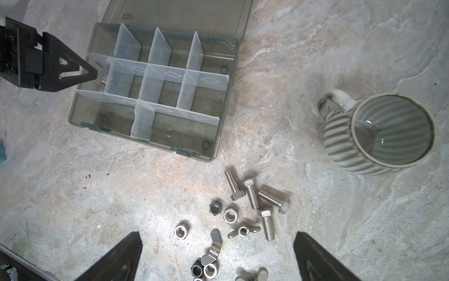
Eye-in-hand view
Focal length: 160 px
What move in the plane perpendicular to the gripper's axis makes the tool tip face the ribbed grey mug head-on in centimeters? No need to be exact.
Answer:
right 25 and up 1
What move in the plane perpendicular to the gripper's axis makes the tool tip face the grey-green organizer case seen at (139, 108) head-on in centimeters? No need to be exact.
Answer:
left 13 and up 3
Tell me the along-axis distance from the gripper's tips to the grey-green organizer case. Report lengths in centimeters. No need to be exact.
Answer:
22
How deep is the ribbed grey mug relative to the fingertips, in the gripper's pointing direction in centimeters? No need to be exact.
Answer:
16
